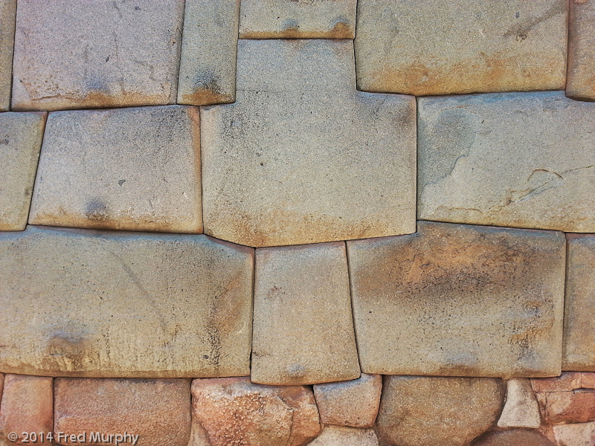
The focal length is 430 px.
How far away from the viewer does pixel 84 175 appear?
1.68 m

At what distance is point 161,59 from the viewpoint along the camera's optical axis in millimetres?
1696

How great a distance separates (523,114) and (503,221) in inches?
16.3

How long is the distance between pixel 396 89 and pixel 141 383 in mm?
1547

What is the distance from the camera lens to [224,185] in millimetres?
1667

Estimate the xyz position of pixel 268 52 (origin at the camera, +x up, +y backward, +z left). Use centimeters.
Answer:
(67, -169, 11)

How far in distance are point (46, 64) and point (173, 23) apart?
0.53m

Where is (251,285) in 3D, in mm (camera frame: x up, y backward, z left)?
(-248, -1696, 183)

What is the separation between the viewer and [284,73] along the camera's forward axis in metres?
1.68

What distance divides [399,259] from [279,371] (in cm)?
64

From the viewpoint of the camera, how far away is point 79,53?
5.60ft

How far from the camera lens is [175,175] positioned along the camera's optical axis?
65.9 inches

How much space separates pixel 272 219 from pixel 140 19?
95cm

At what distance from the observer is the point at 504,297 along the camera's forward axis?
1674 millimetres

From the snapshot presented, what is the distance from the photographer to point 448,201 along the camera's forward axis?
166 centimetres

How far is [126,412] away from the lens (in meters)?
1.72

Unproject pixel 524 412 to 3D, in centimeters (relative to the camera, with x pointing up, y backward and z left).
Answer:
(-76, -172, -91)

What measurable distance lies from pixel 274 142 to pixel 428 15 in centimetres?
77
